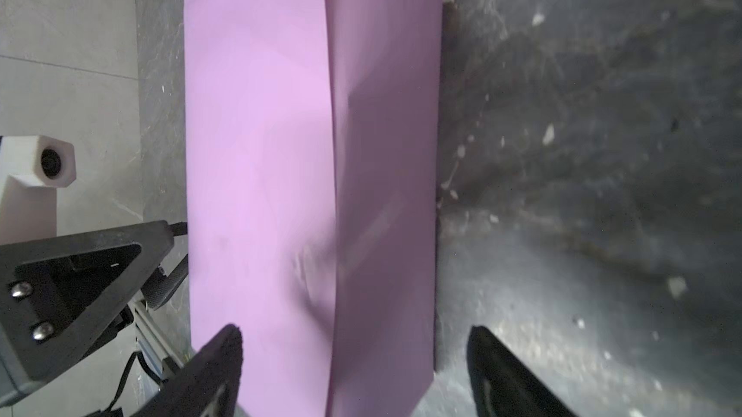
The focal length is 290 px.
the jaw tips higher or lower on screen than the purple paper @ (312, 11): Lower
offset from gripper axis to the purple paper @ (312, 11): Left 1 cm; up 9 cm
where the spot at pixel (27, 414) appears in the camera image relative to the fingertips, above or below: Below
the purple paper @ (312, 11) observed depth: 9 cm
